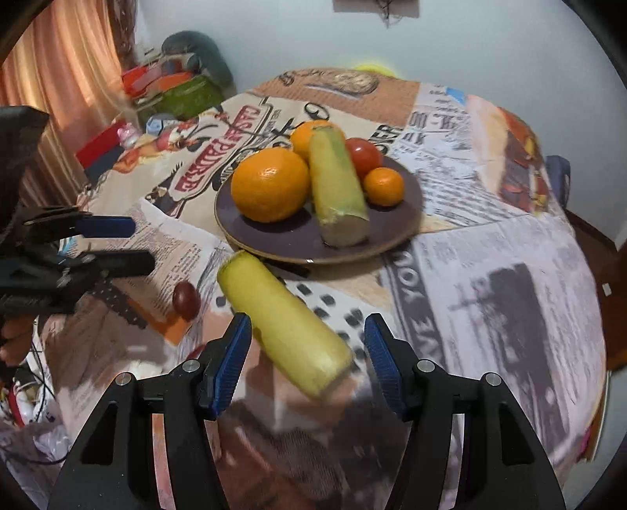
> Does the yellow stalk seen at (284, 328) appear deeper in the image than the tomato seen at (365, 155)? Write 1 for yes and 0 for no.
0
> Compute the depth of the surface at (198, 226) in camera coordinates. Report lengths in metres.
~0.220 metres
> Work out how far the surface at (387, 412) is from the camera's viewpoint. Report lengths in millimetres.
~118 millimetres
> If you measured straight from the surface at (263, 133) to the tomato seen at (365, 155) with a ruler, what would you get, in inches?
~8.9 inches
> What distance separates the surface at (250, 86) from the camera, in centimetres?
~121.6 centimetres
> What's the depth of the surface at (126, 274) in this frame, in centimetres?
~11.8 centimetres
